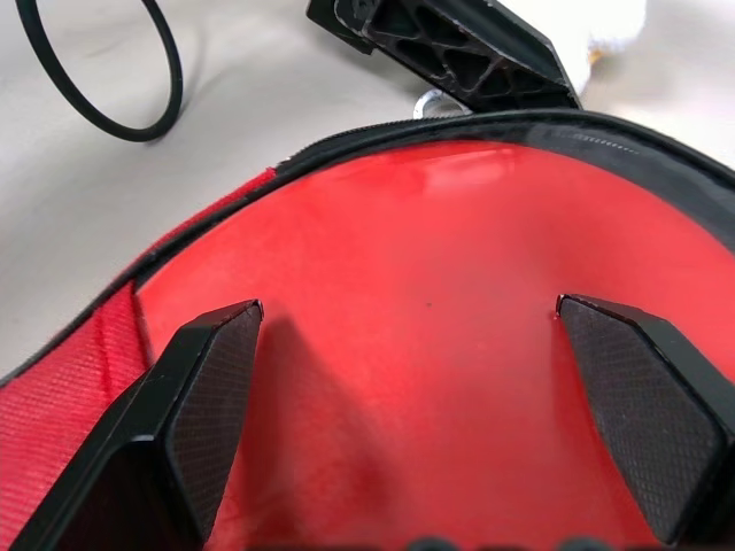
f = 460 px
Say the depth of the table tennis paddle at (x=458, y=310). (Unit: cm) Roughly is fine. 11cm
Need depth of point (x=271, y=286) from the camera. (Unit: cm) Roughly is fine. 11cm
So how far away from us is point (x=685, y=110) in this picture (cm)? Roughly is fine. 17cm
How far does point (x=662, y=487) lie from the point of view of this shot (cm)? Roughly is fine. 7cm
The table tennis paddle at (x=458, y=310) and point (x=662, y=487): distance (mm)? 51mm
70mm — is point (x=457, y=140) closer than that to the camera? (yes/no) no
